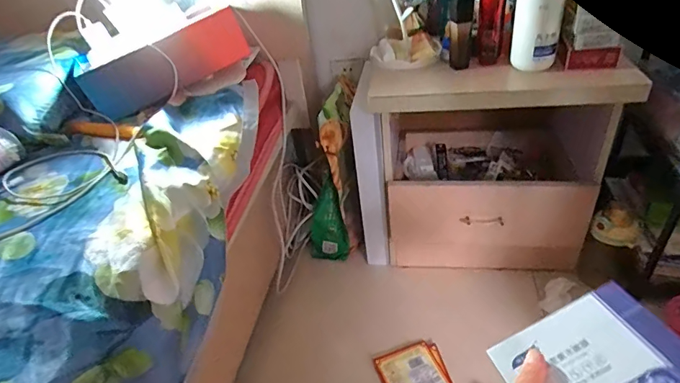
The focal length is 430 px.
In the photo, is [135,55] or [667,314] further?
[667,314]

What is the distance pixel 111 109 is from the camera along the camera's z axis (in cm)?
81.9

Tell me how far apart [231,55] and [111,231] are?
1.574 ft

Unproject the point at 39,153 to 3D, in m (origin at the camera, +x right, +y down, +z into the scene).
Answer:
(-0.480, -0.061, 0.681)

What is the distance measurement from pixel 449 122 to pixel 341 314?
55.5cm

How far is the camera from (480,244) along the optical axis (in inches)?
36.15

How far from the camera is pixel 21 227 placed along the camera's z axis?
51.4 centimetres

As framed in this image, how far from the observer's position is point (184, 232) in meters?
0.505

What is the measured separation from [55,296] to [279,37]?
624mm

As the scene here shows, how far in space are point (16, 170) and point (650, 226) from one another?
3.558ft

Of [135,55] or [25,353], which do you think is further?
[135,55]

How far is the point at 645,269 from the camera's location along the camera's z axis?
2.649 ft

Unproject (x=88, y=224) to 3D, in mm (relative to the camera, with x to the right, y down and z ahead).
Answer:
(-296, 39, 501)

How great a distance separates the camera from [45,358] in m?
0.358

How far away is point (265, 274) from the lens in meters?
0.917

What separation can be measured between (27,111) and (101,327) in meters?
0.480

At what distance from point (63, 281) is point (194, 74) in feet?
1.700

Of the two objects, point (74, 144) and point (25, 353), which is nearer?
point (25, 353)

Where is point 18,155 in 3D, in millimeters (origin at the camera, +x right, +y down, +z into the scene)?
(-492, -56, 650)

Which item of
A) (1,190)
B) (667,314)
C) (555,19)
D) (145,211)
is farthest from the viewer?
(667,314)

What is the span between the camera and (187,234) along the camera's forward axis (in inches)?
20.10

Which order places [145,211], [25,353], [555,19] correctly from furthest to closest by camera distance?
[555,19] → [145,211] → [25,353]

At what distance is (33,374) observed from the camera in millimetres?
347
